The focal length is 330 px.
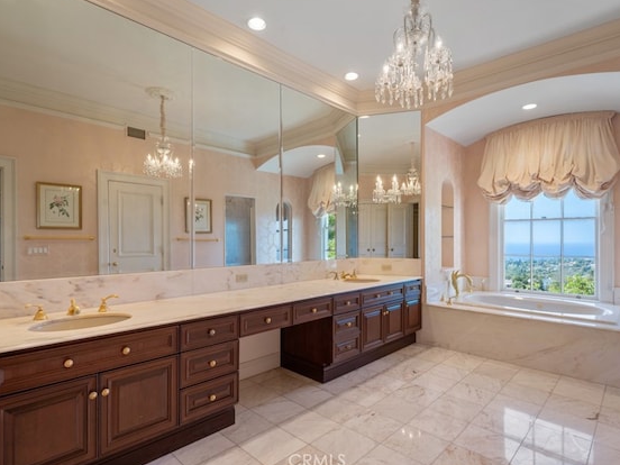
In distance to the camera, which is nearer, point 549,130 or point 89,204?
point 89,204

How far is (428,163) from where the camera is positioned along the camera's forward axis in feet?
12.7

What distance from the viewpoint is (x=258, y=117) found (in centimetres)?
305

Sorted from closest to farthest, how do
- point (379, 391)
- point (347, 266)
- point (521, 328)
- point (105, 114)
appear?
point (105, 114) → point (379, 391) → point (521, 328) → point (347, 266)

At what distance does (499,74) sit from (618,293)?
2747 mm

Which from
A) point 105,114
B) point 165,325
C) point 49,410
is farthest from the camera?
point 105,114

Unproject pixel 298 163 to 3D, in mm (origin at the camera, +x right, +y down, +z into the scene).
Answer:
(-122, -714, 3375)

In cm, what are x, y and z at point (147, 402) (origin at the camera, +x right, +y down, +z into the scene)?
(-87, 91, 176)

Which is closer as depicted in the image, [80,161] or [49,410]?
[49,410]

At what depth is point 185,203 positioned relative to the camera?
253 cm

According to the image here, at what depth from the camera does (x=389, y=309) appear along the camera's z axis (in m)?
3.36

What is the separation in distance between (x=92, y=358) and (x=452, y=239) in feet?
13.5

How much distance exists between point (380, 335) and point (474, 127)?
2.93 metres

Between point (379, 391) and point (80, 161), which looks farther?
point (379, 391)

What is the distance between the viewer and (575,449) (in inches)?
76.2

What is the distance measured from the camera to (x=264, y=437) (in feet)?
6.80

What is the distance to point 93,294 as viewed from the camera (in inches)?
81.9

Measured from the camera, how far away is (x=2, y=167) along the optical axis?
5.99ft

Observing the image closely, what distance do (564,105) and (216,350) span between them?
428cm

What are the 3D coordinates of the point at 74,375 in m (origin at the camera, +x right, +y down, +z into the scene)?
(-1.09, 0.66, 1.52)

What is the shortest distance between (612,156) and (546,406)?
2810 millimetres

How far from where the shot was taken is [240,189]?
115 inches

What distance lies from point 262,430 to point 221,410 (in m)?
0.30
